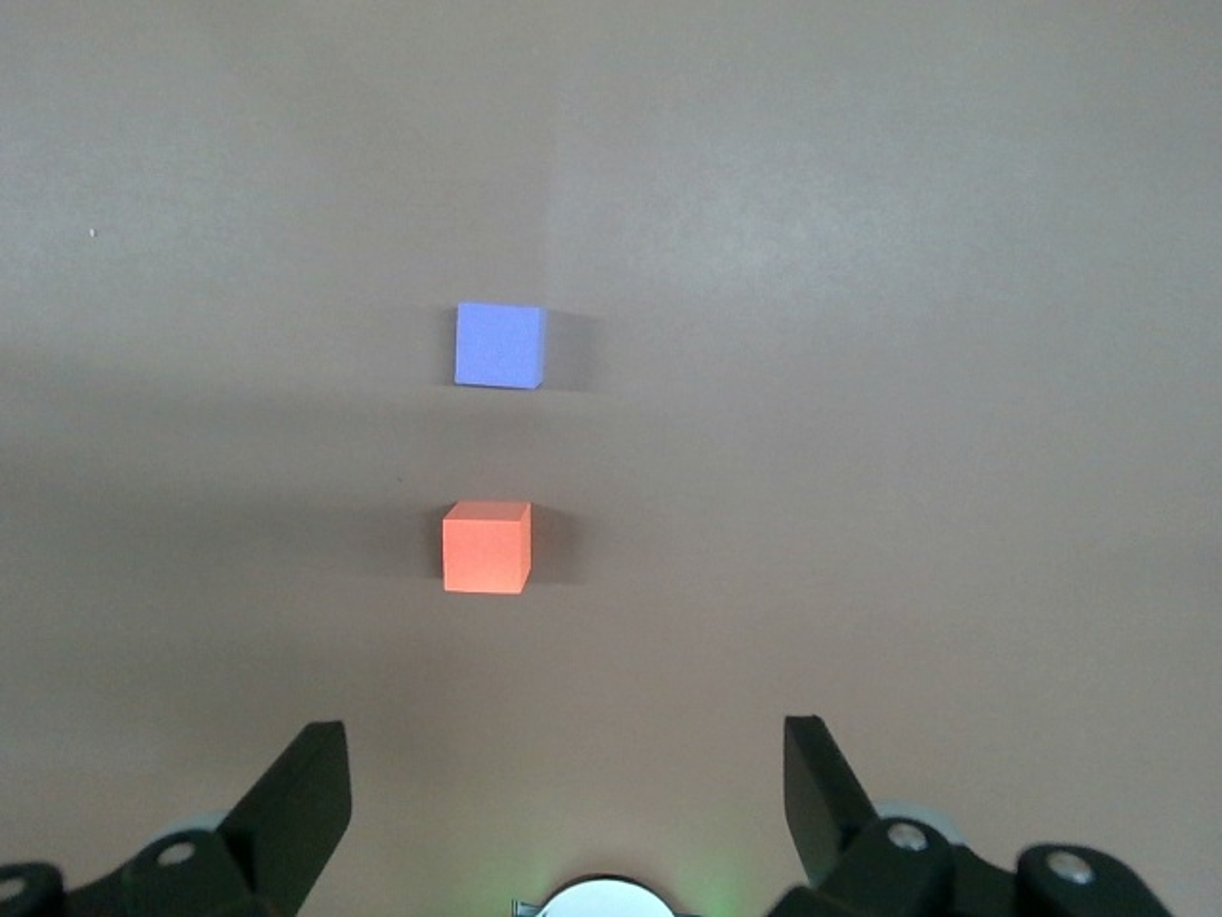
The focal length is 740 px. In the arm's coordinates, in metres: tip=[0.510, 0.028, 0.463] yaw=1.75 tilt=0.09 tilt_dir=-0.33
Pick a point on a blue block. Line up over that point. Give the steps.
Blue block: pixel (503, 339)
Spot straight below the gripper: (621, 424)
Gap right in the image ≈ -0.085 m
Gap up in the image ≈ 0.074 m
Image right, in the arm's axes = (cos(yaw), sin(yaw)) = (cos(1.75), sin(1.75)) = (-0.178, 0.984)
Image up, in the arm's axes = (-sin(yaw), cos(yaw)) = (-0.984, -0.178)
Move = gap right * image right + gap up * image up = -0.085 * (-0.178, 0.984) + 0.074 * (-0.984, -0.178) = (-0.058, -0.097) m
New position = tip + move = (0.510, 0.028) + (-0.058, -0.097) = (0.452, -0.069) m
Distance to move = sqrt((-0.058)^2 + (-0.097)^2) = 0.113 m
Lined up already (within 0.02 m)? 0.113 >= 0.02, so no
